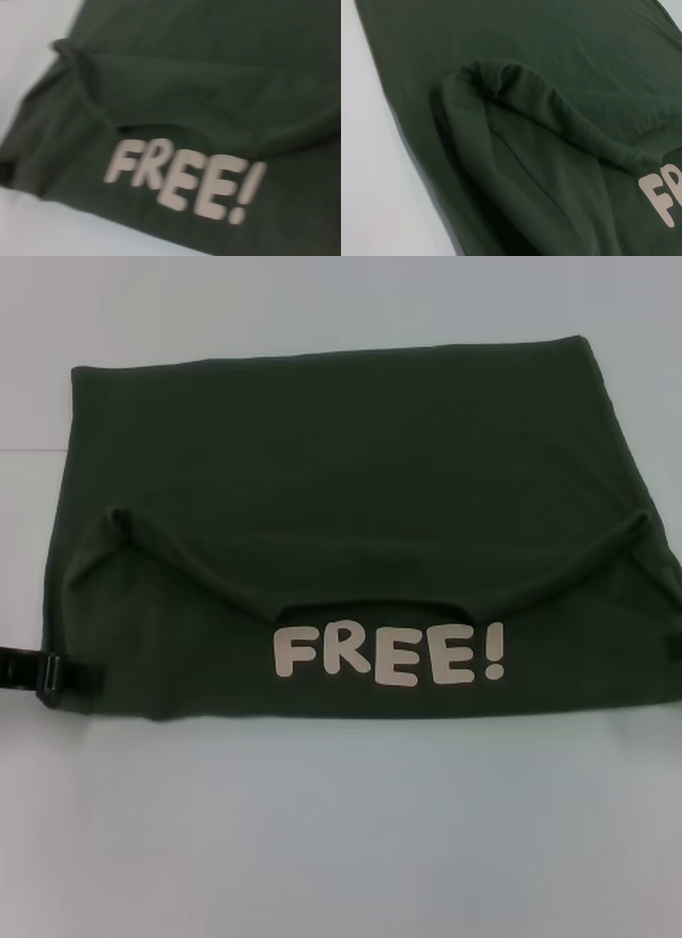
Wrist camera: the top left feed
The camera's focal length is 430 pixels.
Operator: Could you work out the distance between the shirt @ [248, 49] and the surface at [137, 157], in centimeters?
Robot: 14.8 centimeters.
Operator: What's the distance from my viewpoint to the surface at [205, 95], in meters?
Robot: 0.407 meters.
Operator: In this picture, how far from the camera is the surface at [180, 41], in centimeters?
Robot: 46.5 centimeters.
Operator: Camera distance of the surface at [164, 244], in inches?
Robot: 14.4 inches.
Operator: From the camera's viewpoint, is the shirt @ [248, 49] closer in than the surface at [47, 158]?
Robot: Yes.
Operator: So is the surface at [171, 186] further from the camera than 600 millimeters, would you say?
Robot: No.
